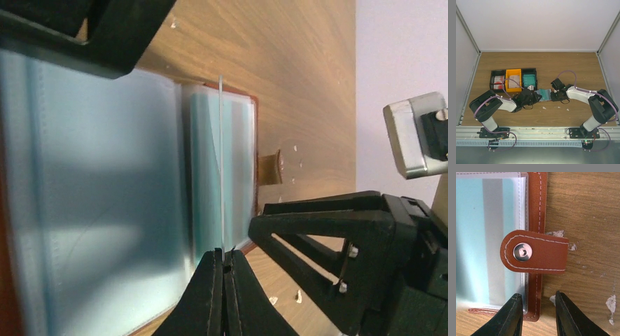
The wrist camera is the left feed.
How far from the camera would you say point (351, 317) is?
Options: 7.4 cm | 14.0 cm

14.0 cm

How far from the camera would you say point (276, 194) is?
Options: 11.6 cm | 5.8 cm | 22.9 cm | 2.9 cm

22.9 cm

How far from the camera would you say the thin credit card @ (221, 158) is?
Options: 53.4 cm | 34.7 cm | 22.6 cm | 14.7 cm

14.7 cm

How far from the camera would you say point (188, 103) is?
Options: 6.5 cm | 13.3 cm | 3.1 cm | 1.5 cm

13.3 cm

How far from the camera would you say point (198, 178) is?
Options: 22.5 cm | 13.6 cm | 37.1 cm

13.6 cm

